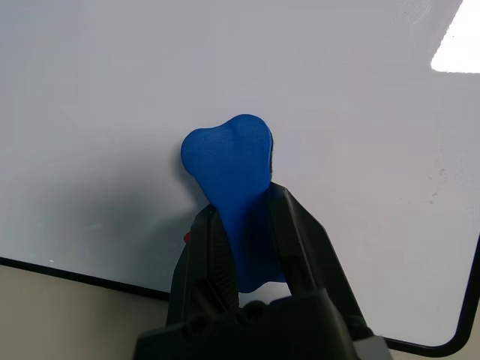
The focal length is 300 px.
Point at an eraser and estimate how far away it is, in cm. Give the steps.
Pixel: (229, 160)
Edges: (219, 125), (271, 280)
Apparent size = √((271 − 219)² + (280 − 125)²) = 163 px
Actual size ≈ 7.4 cm
Depth = focal length × actual size / apparent size = 300 × 7.4 / 163 = 13.6 cm
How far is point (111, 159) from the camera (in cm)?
16.2
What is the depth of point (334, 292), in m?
0.076
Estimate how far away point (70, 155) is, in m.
0.164
